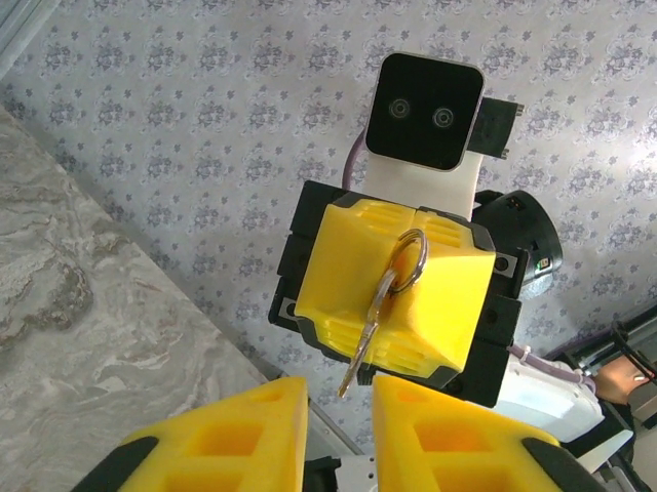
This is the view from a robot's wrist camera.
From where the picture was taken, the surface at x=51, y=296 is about 47.9 cm away.
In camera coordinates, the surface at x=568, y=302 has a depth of 69.7 cm.
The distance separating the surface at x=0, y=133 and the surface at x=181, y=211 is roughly 27.2 cm.
